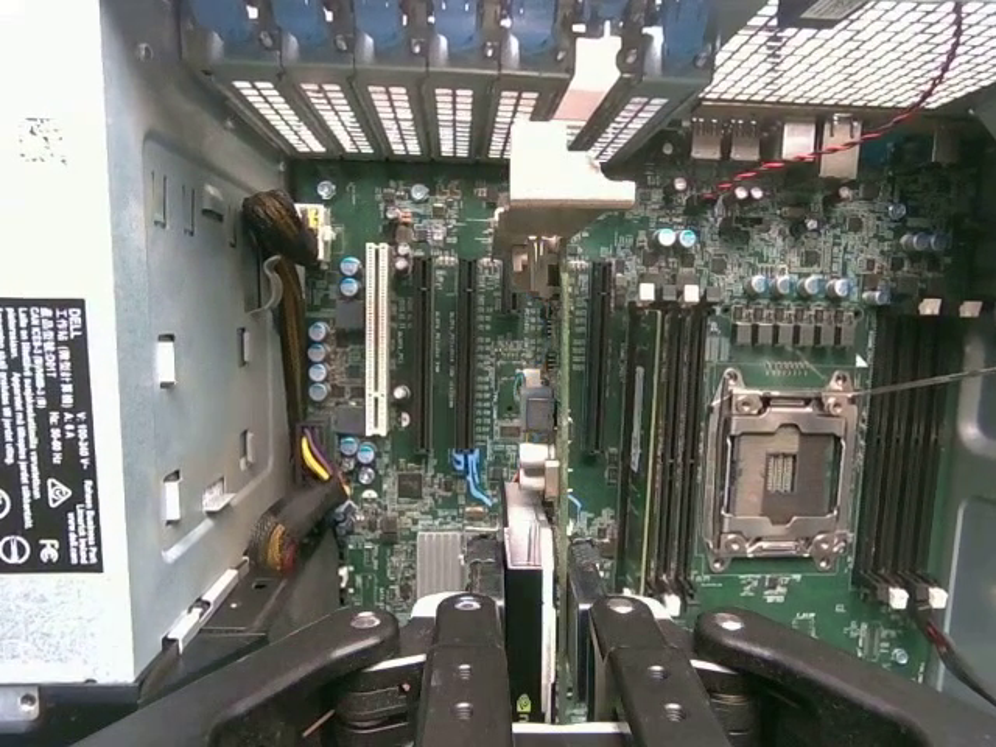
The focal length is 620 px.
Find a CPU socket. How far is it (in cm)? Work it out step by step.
Position in the image: (780, 481)
Edge pixels: (776, 555), (783, 390)
Apparent size = √((783 - 776)² + (555 - 390)²) = 165 px
True size ≈ 8.3 cm
Distance = focal length × true size / apparent size = 620 × 8.3 / 165 = 31.2 cm
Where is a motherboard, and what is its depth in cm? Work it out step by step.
Position in the image: (732, 318)
Edge pixels: (308, 348), (942, 411)
Apparent size = √((942 - 308)² + (411 - 348)²) = 637 px
True size ≈ 30.9 cm
Distance = focal length × true size / apparent size = 620 × 30.9 / 637 = 30.1 cm
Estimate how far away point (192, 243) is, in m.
0.18
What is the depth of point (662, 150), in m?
0.28
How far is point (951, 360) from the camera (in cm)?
30.3
